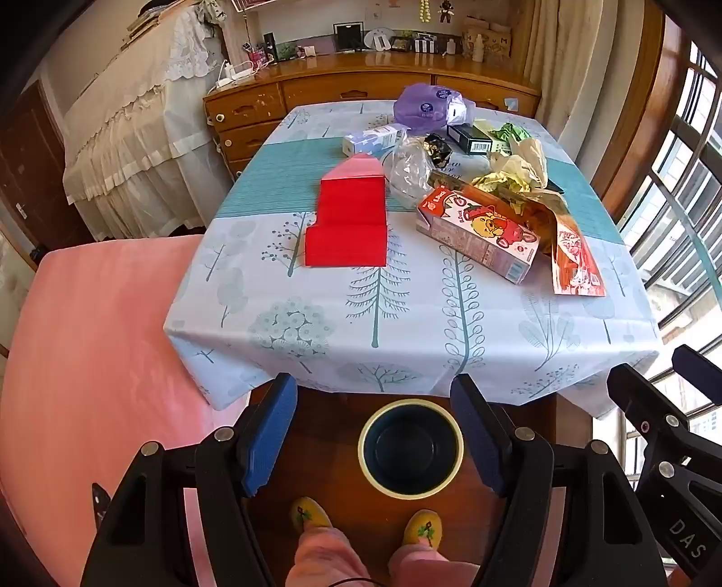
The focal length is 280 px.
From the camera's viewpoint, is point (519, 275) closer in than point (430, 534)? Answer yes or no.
Yes.
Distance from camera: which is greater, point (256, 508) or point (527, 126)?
Point (256, 508).
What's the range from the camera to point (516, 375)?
286 mm.
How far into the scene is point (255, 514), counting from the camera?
692 mm.
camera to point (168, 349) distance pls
413 mm.
